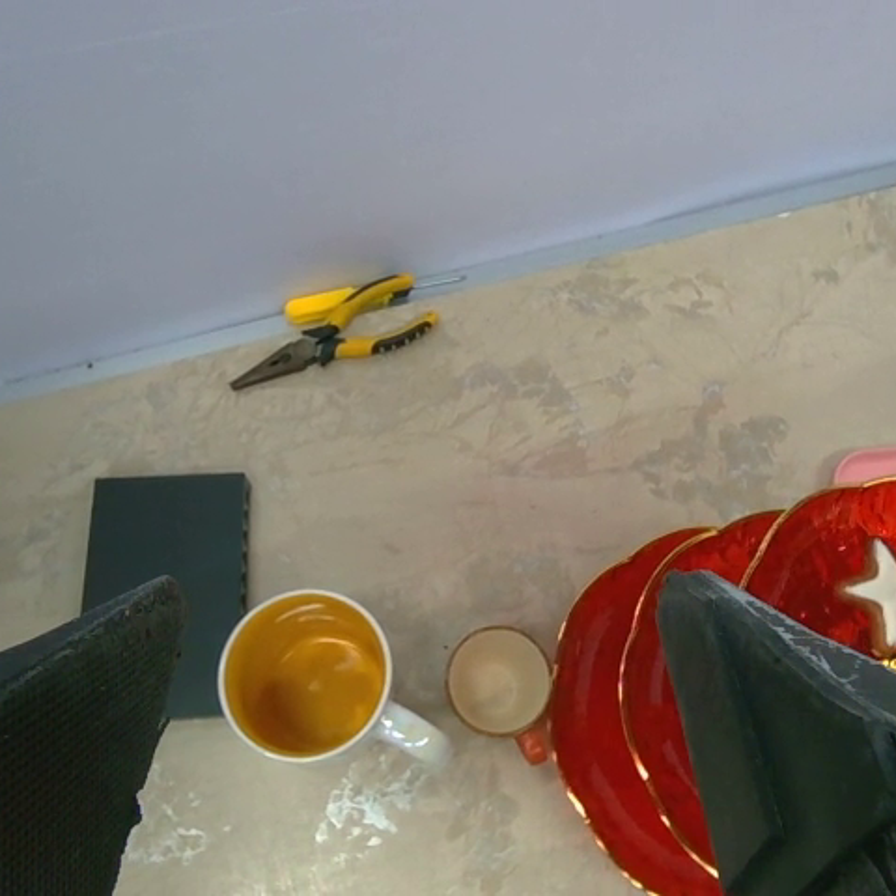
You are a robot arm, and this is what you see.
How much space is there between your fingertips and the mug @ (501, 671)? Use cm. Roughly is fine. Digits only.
40
